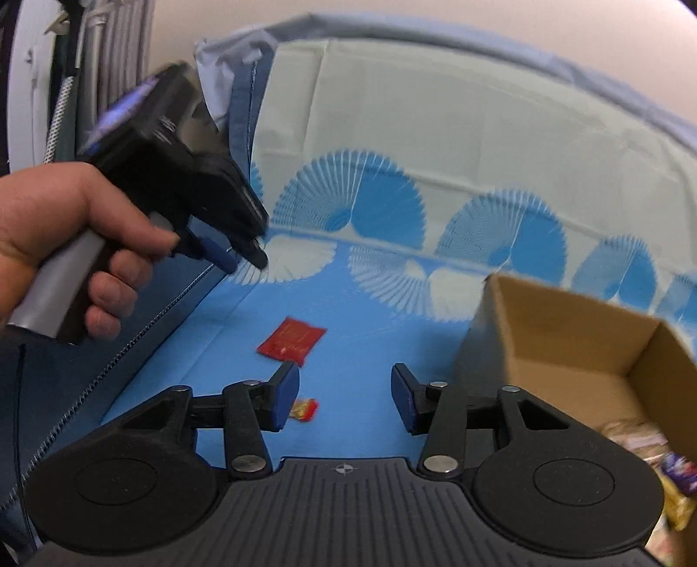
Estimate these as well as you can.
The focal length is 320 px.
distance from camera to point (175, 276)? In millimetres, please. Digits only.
380

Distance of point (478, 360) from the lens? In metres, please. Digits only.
0.279

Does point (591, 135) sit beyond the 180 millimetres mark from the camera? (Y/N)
Y.

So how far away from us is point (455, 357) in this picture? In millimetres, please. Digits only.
390

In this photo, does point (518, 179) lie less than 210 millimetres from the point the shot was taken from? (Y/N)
N.

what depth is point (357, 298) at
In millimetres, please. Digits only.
497

